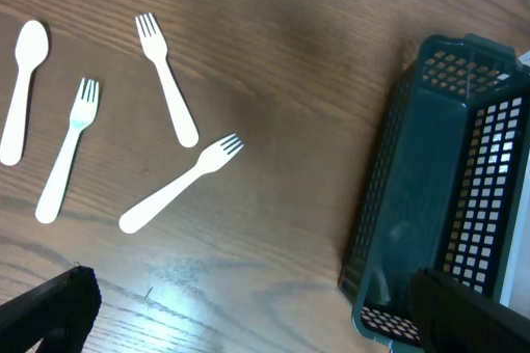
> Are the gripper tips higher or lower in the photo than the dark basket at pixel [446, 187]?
The gripper tips are lower in the photo.
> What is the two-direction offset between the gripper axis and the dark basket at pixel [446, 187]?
It's 23.3 centimetres to the right and 12.6 centimetres down.
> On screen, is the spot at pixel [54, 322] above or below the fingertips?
In the photo, the spot at pixel [54, 322] is below the fingertips.
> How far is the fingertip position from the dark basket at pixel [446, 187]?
Something like 38.4 centimetres.
